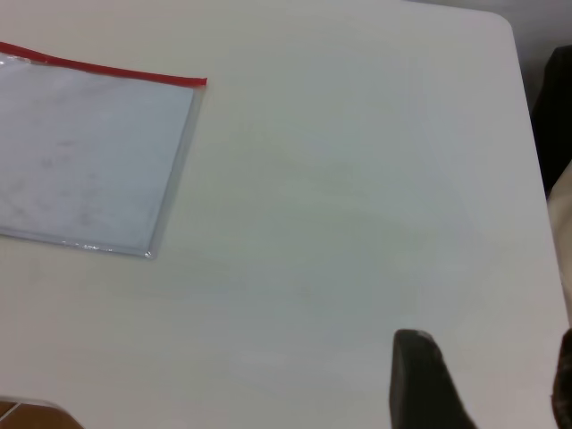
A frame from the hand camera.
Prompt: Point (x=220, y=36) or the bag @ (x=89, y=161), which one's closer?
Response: the bag @ (x=89, y=161)

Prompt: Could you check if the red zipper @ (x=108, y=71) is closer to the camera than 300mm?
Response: no

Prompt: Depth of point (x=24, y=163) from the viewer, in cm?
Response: 54.6cm

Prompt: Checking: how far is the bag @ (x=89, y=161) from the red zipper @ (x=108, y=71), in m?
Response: 0.128m

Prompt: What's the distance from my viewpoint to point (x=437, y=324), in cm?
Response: 49.5cm

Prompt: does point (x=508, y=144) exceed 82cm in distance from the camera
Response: no

